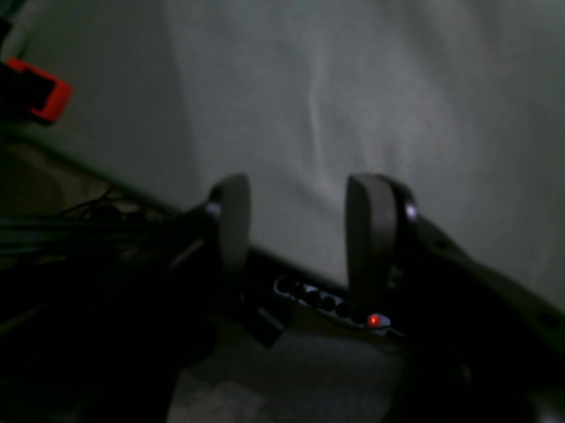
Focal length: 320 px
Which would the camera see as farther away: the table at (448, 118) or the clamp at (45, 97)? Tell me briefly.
My answer is the clamp.
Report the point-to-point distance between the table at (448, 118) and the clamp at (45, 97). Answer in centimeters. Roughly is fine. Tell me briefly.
25 centimeters or so.
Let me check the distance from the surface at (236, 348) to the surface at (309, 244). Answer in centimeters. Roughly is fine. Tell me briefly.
Looks like 91 centimeters.
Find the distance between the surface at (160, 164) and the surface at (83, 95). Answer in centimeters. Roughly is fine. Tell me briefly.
About 8 centimeters, straight-line.
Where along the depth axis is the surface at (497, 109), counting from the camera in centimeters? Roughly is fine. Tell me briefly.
Close to 16 centimeters.
